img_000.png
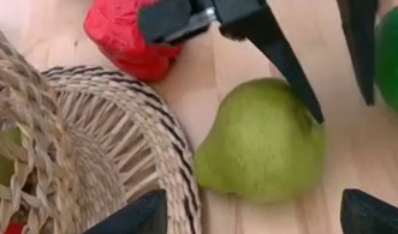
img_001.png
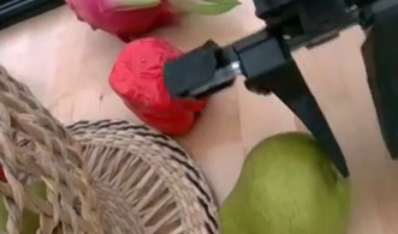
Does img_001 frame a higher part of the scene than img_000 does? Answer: Yes.
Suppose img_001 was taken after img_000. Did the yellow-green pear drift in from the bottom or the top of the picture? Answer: The top.
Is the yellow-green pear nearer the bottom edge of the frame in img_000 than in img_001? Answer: No.
